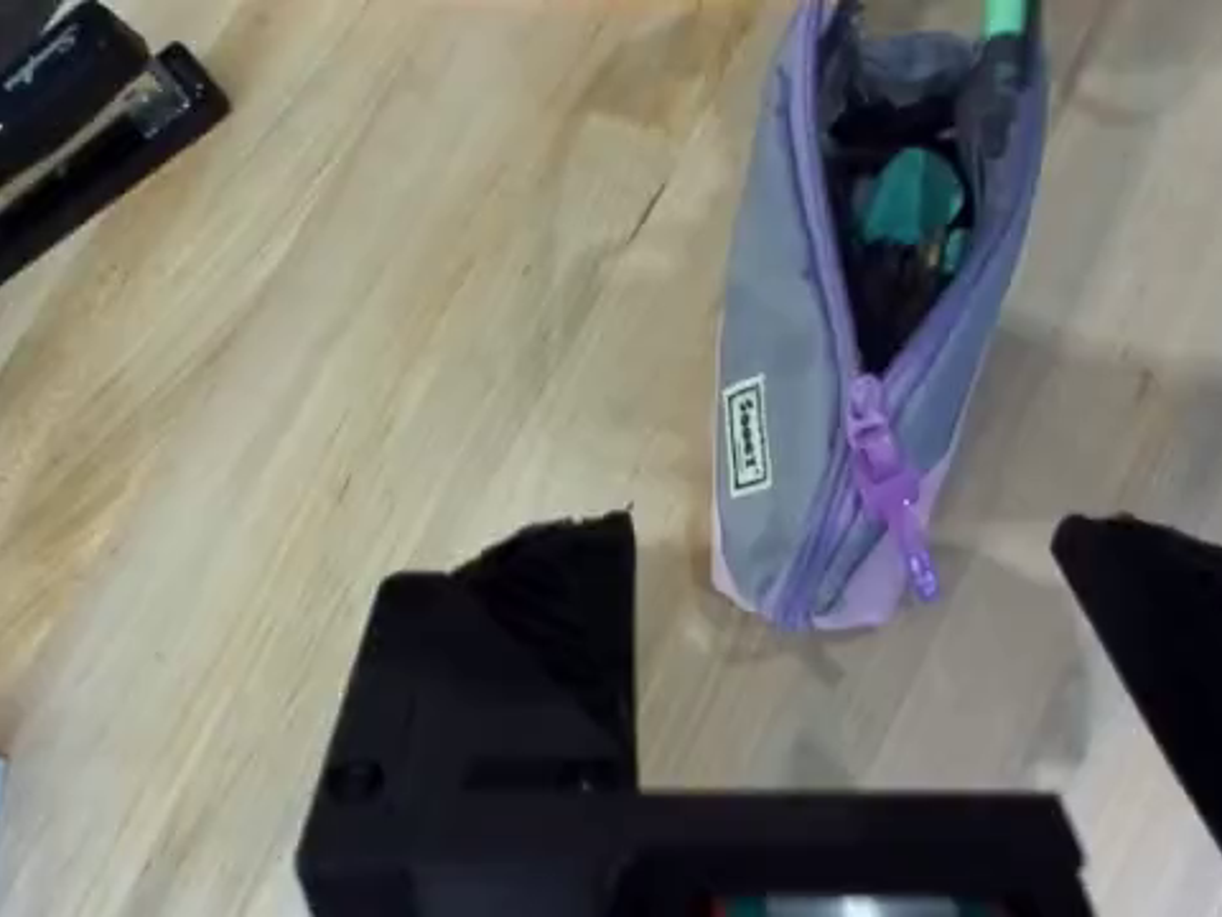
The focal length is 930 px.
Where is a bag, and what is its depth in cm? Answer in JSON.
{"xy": [851, 368], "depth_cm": 28.1}
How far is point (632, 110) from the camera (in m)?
0.409
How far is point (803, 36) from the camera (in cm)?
29.4
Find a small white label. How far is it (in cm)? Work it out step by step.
Position in the image: (742, 396)
Endpoints: (743, 381), (751, 493)
Apparent size = sqrt((751 - 743)**2 + (493 - 381)**2) = 112 px
Actual size ~ 4.0 cm
Depth = focal length * actual size / apparent size = 930 * 4.0 / 112 = 33.2 cm
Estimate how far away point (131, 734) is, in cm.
38.0
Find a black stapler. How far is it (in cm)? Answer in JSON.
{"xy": [98, 105], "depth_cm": 39.8}
